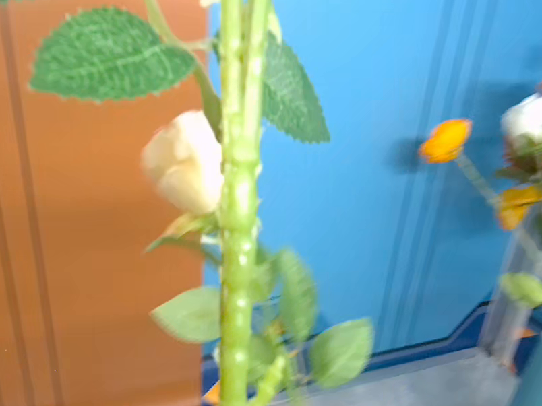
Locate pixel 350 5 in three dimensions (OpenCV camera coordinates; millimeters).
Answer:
(89, -215, 578)

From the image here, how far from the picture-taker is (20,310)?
1.683 feet

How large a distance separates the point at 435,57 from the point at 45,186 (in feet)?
1.715

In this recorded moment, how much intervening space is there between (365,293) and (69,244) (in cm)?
46.5

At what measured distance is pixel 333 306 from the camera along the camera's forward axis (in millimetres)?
728

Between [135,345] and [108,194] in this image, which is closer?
[108,194]

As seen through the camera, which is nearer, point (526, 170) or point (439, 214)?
point (526, 170)

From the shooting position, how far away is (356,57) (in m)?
0.605

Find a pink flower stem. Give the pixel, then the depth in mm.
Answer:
[238, 254], 71 mm

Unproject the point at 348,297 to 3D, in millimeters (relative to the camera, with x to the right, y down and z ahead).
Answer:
(120, 146, 734)

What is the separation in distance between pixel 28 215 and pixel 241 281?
1.620ft

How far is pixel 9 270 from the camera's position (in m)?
0.494

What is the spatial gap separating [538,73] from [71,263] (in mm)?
717

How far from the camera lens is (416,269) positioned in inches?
30.66

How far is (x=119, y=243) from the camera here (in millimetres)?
542

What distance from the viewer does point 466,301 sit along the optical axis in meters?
0.860

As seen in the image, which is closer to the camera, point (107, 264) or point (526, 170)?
point (107, 264)

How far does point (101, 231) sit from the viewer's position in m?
0.528
